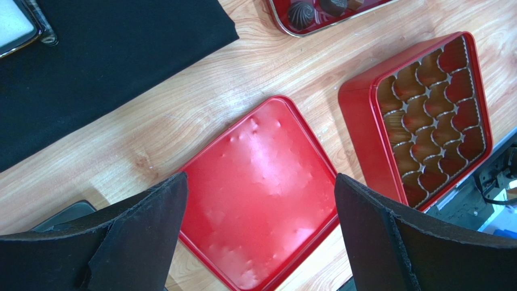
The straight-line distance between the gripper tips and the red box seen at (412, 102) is 272 millimeters.
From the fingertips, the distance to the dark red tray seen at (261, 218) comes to 171 millimeters.
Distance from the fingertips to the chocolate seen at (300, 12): 215 millimeters.
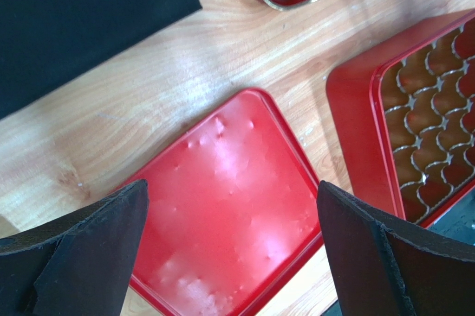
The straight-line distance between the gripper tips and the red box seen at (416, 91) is 243 millimeters.
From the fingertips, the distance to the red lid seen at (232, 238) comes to 144 millimeters.
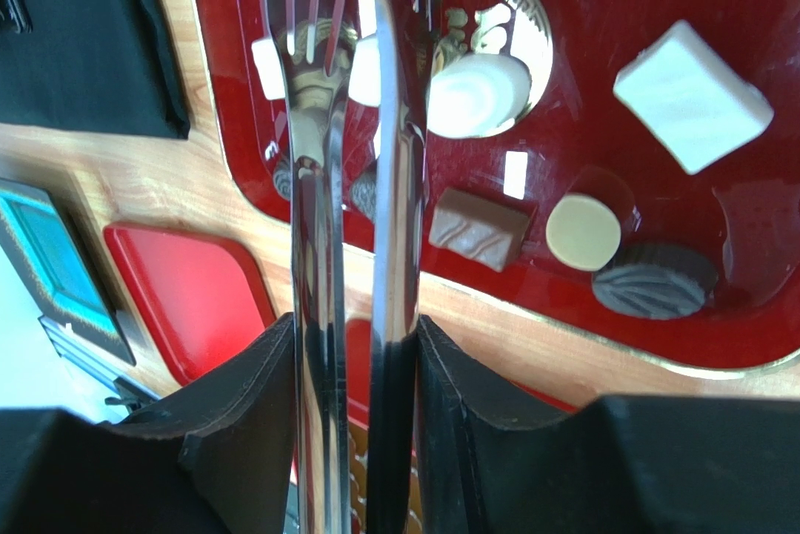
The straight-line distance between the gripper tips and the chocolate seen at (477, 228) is 64 millimeters.
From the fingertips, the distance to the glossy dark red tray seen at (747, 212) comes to 123 millimeters.
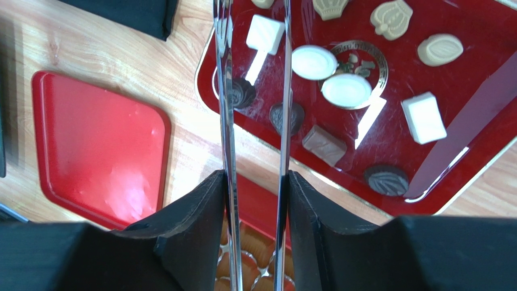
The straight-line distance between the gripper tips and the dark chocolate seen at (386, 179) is 132 millimeters.
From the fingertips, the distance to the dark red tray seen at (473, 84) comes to 181 millimeters.
